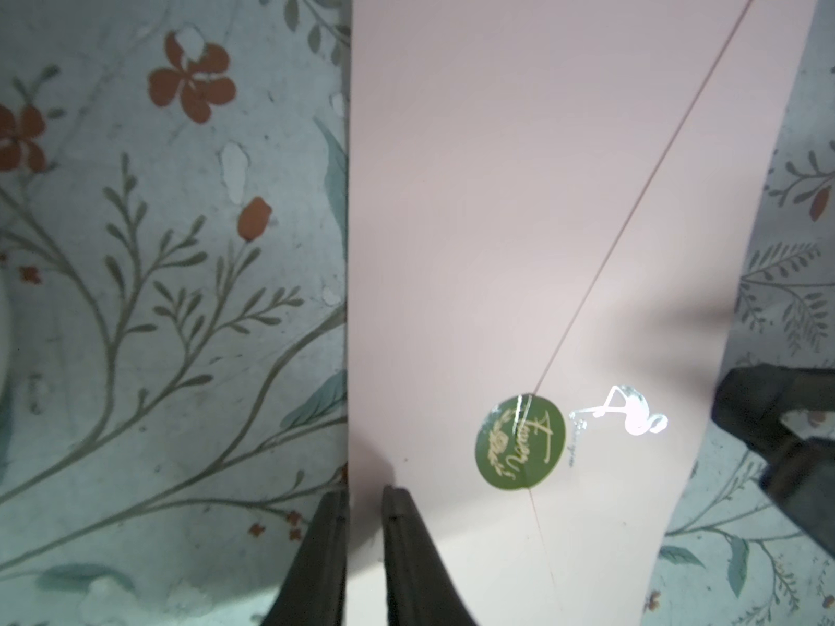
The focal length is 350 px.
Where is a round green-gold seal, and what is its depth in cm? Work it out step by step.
Position in the image: (519, 442)
Opposite edges: (506, 490), (535, 395)
Size in the image = sqrt((535 - 506)**2 + (490 - 395)**2) = 99 px
Real size ~ 2.7 cm
Depth = focal length * real size / size in the image = 350 * 2.7 / 99 = 9.5 cm
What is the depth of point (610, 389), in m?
0.104
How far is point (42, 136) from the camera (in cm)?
6.6
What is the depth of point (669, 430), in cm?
11.3
